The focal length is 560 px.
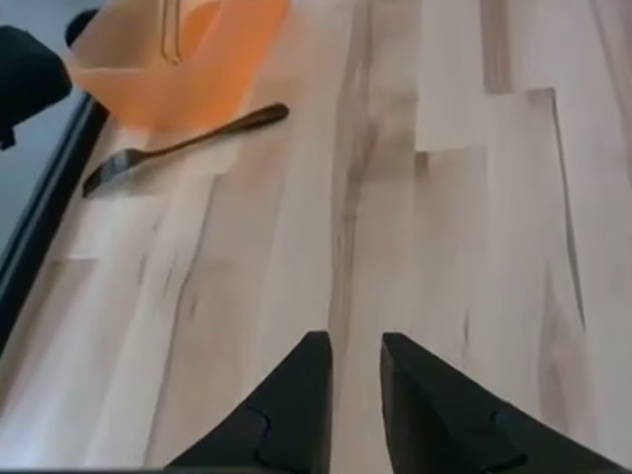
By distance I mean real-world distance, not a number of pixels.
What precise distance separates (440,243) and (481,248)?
0.91 inches

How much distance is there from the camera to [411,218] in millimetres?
335

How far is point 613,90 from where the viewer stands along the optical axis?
34.5 cm

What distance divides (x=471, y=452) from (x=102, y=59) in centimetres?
46.6

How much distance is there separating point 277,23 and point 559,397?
373mm

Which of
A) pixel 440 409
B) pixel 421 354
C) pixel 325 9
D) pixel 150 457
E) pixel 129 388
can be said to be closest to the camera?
pixel 440 409

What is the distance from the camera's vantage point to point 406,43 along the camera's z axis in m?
0.427

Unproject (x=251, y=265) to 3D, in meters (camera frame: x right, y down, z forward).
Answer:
(-0.040, 0.018, 0.349)

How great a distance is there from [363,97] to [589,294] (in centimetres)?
21.0

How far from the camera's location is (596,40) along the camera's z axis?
0.372 m

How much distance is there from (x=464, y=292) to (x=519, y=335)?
0.036 m

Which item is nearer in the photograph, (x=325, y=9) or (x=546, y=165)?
(x=546, y=165)

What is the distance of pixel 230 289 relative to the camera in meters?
0.344

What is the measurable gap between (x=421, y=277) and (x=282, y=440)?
0.255 metres

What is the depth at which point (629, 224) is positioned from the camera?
0.959ft

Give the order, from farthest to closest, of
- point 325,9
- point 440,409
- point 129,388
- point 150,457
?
point 325,9, point 129,388, point 150,457, point 440,409

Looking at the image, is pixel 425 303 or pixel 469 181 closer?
pixel 425 303

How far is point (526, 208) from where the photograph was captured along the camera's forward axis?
0.316 meters

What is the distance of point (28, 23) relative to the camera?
8.558 ft

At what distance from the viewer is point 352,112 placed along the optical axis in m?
0.401

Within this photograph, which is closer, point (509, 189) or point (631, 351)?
point (631, 351)

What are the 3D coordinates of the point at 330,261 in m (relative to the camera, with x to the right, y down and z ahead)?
(0.009, 0.015, 0.333)

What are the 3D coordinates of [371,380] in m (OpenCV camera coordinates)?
(0.029, 0.074, 0.284)
